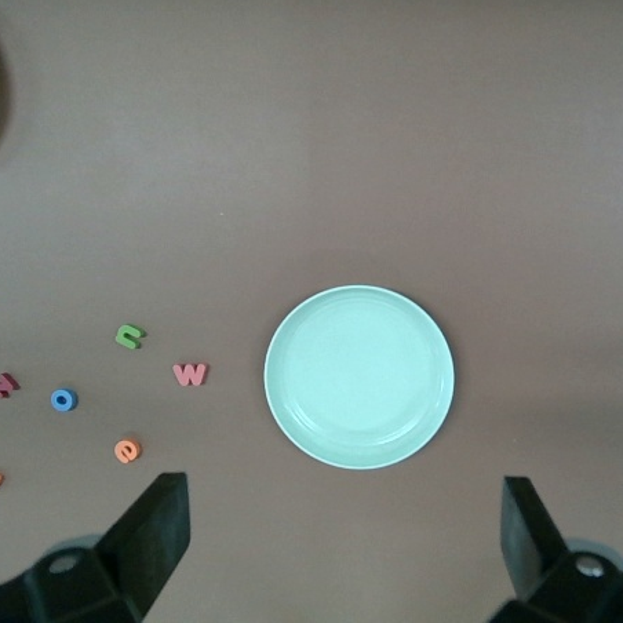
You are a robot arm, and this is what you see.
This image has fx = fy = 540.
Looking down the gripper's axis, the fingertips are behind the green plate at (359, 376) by forty centimetres.
